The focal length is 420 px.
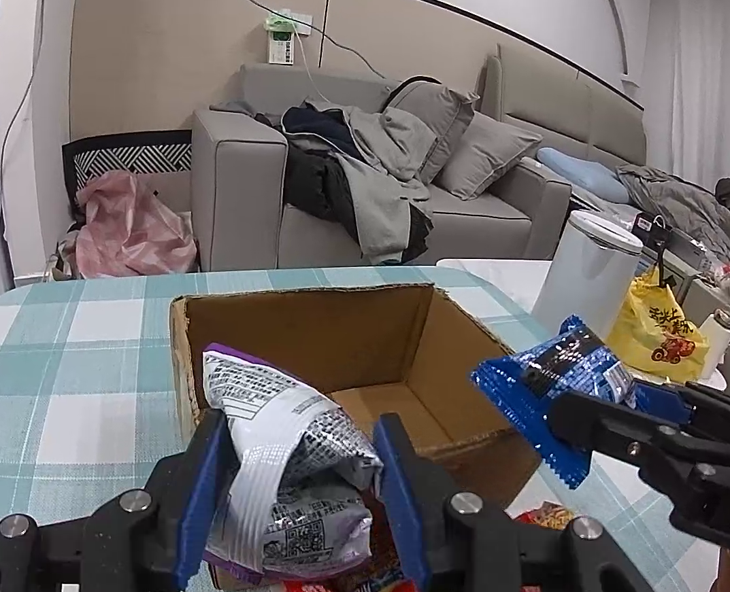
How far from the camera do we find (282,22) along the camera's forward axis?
2049 millimetres

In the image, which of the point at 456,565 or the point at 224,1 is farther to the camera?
the point at 224,1

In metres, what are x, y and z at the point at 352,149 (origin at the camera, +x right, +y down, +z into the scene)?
(-0.040, -0.634, 1.746)

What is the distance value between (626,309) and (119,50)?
8.406ft

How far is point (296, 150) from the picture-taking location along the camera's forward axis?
1492mm

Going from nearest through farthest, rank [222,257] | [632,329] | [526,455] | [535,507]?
[526,455]
[535,507]
[632,329]
[222,257]

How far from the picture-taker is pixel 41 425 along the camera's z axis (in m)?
0.30

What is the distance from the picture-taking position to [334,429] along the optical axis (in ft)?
0.35

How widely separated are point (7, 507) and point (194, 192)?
1756 millimetres

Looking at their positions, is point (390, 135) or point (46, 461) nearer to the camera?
point (46, 461)

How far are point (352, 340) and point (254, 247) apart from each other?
47.75 inches

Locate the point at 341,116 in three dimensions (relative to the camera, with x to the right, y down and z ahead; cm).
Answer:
(-9.6, -89.3, 195.3)

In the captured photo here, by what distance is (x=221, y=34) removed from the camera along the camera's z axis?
6.419 ft

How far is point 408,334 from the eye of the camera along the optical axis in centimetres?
42.0

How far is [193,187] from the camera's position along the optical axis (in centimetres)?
181.0

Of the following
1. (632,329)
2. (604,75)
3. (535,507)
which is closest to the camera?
(535,507)

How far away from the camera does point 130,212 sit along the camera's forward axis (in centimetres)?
188.6

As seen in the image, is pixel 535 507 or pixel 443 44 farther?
pixel 443 44

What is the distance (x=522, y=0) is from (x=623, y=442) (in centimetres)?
348.9

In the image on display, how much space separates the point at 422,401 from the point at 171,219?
6.595 feet

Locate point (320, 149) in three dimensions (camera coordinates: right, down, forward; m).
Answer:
(-0.162, -0.581, 1.581)

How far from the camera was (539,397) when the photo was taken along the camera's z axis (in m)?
0.16

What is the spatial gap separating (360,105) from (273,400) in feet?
8.20
